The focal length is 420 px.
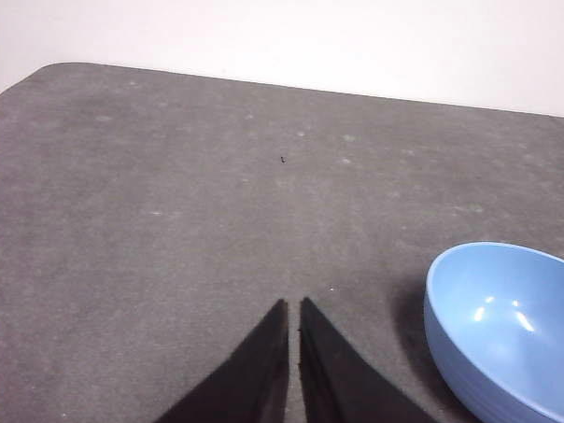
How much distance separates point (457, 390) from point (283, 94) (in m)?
0.53

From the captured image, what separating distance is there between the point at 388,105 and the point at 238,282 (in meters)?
0.49

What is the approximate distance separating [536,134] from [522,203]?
0.27 m

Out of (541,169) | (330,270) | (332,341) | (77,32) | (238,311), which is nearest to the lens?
(332,341)

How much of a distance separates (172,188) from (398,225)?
0.699ft

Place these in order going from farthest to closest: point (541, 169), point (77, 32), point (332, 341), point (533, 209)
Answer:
point (77, 32)
point (541, 169)
point (533, 209)
point (332, 341)

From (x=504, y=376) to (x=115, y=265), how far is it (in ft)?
0.88

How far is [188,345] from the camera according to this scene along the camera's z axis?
0.25m

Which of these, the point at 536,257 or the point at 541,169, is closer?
the point at 536,257

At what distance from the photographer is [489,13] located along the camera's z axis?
66.8 centimetres

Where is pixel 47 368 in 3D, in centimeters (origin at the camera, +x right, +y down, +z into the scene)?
(-12.4, 8.3, 23.0)

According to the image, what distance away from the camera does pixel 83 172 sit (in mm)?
402

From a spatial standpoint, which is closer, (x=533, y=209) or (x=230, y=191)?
(x=230, y=191)

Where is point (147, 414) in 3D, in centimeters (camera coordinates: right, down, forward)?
(-6.7, 10.1, 21.5)

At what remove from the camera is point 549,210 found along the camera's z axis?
1.495 feet

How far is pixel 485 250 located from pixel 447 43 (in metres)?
0.53

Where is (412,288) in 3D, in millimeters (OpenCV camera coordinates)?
(99, 59, 322)

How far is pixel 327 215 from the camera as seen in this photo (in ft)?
1.28

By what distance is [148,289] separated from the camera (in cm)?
28.6

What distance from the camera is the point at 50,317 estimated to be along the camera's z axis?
0.849 ft

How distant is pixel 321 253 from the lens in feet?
1.12

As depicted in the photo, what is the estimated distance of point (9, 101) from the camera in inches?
20.27

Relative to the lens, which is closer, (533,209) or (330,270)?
(330,270)
